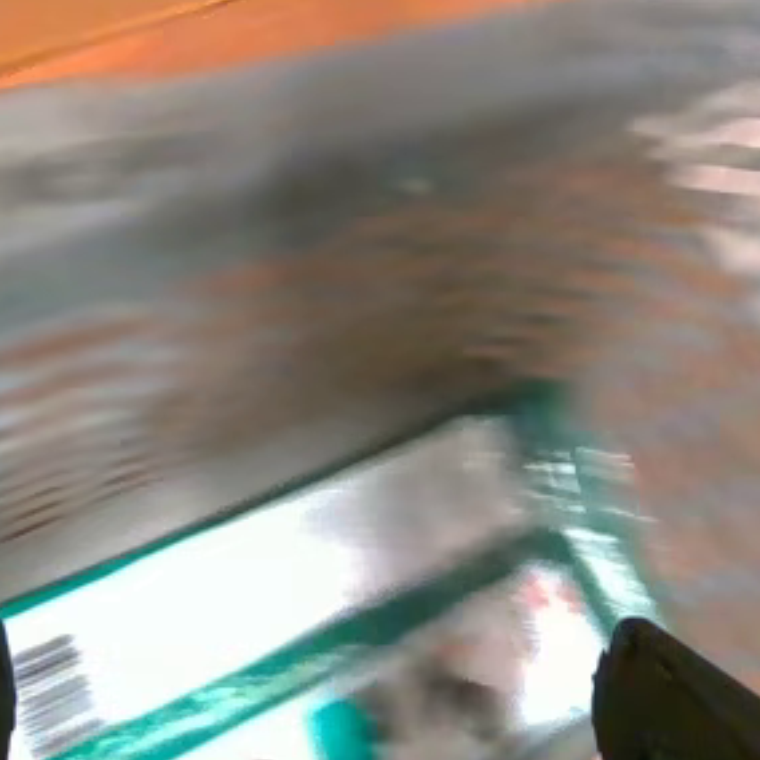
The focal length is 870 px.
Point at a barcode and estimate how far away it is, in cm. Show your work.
Location: (57, 702)
Endpoints: (35, 645), (69, 747)
Size in the image = √((69 − 35)² + (747 − 645)²) = 108 px
Actual size ≈ 3.7 cm
Depth = focal length × actual size ÷ size in the image = 870 × 3.7 ÷ 108 = 29.8 cm
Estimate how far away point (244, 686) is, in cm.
33.0
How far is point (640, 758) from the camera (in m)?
0.08
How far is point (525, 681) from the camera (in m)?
0.37
